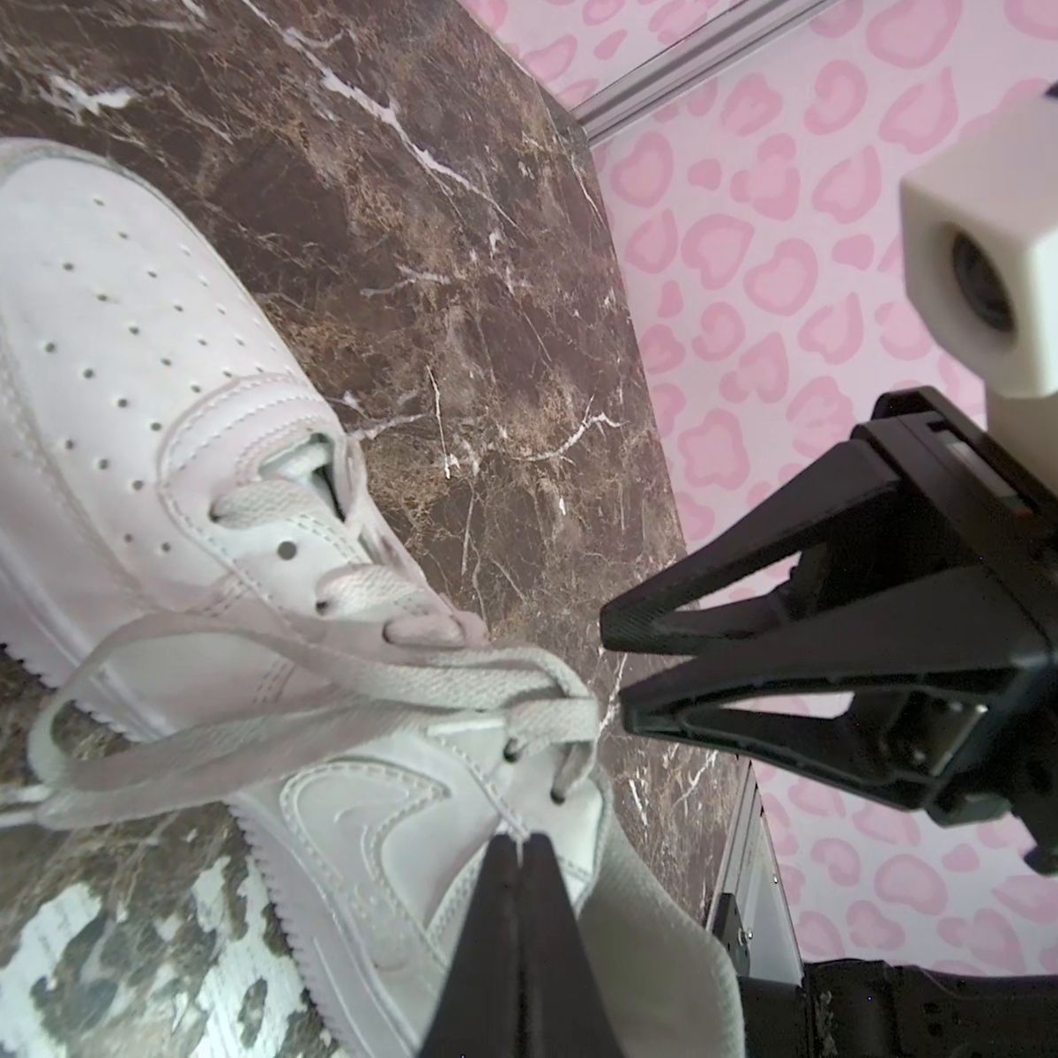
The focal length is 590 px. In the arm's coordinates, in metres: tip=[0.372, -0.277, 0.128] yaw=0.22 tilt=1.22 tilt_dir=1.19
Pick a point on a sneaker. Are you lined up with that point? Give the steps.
Sneaker: at (122, 468)
Where the gripper would land if it went straight down: (117, 851)
Offset right in the image ≈ -0.045 m
Offset up in the image ≈ 0.065 m
Image right, in the arm's axes = (cos(yaw), sin(yaw)) = (cos(0.22), sin(0.22)) = (0.976, 0.218)
Image up, in the arm's axes = (-sin(yaw), cos(yaw)) = (-0.218, 0.976)
Move = offset right · image right + offset up · image up = -0.045 · (0.976, 0.218) + 0.065 · (-0.218, 0.976) = (-0.058, 0.054) m
Goal = tip + move = (0.372, -0.277) + (-0.058, 0.054) = (0.314, -0.223) m
Length of the move = √((-0.058)² + 0.054²) = 0.079 m
Lined up (within 0.02 m)? 0.079 ≥ 0.02, so no
